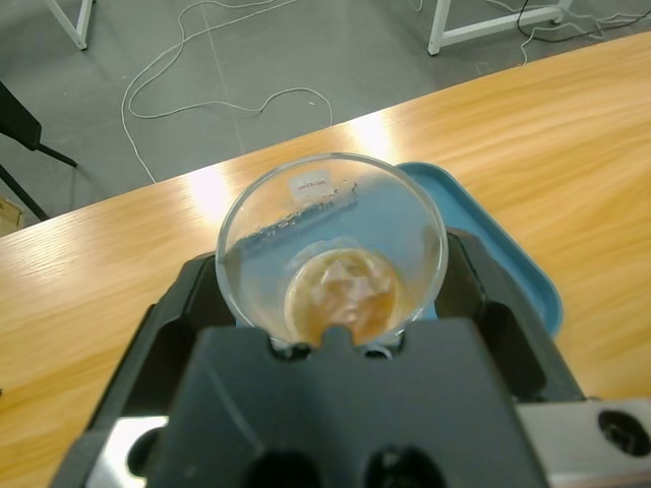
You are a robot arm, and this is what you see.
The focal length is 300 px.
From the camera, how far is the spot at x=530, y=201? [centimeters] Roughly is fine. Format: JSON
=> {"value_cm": 24}
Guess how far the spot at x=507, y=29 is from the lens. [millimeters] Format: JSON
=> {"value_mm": 1491}
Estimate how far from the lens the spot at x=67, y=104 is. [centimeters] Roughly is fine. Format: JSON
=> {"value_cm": 160}
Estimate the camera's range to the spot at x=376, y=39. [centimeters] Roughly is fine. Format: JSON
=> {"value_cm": 157}
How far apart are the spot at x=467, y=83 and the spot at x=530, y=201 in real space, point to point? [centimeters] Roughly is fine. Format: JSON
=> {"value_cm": 15}
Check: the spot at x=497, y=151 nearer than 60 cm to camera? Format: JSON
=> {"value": true}
